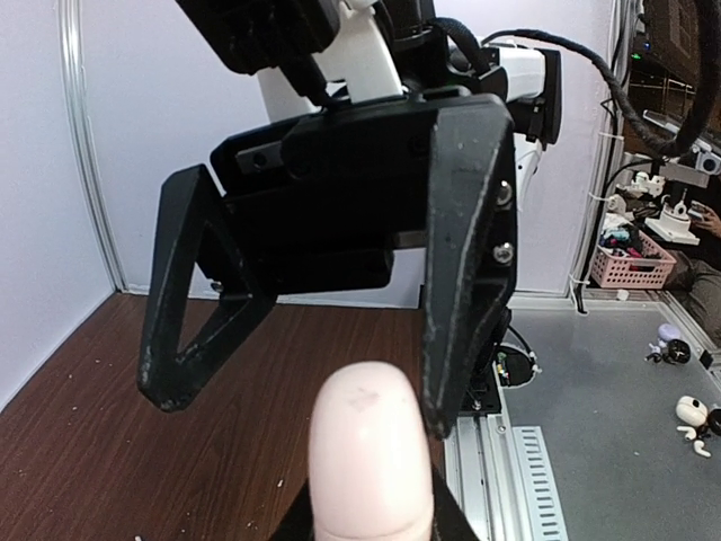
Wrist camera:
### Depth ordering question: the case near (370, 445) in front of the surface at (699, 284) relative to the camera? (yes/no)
yes

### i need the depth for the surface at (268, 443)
Approximately 0.424 meters.

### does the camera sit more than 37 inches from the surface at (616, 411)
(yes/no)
no

